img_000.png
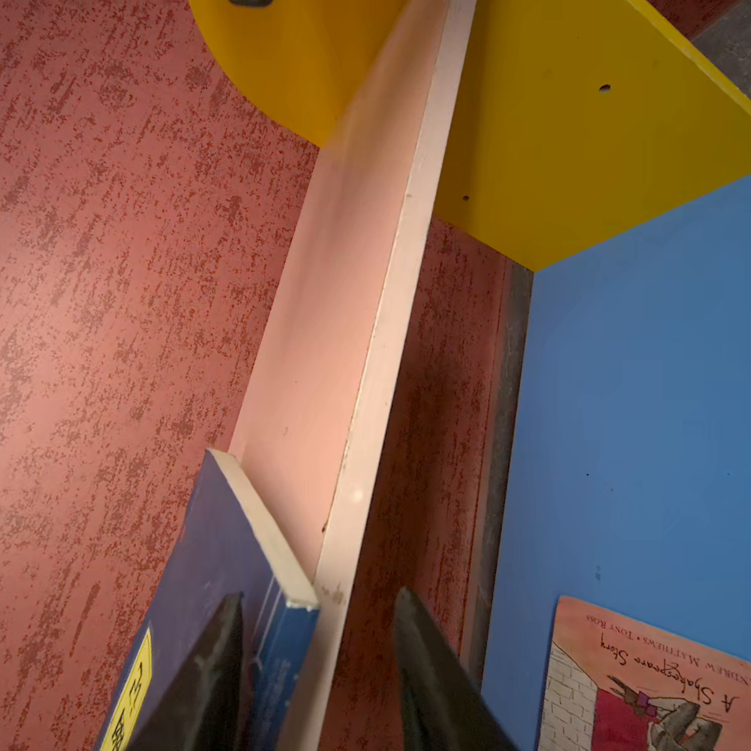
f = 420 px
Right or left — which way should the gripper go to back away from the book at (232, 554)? Right.
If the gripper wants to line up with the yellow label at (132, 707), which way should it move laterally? Left.
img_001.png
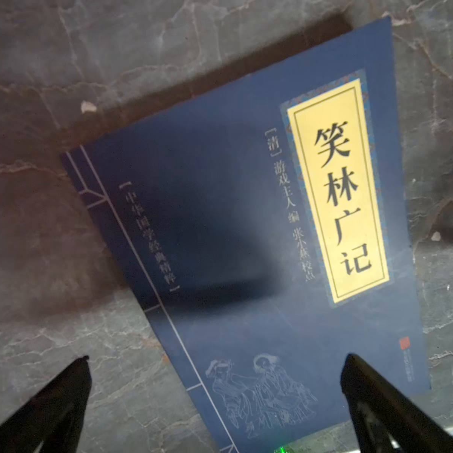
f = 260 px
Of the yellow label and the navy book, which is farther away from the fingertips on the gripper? The yellow label.
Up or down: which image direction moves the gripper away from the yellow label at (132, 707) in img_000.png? Up.
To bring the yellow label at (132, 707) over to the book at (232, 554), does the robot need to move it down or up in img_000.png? Up.
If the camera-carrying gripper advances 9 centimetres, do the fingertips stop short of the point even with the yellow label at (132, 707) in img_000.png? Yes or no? No.
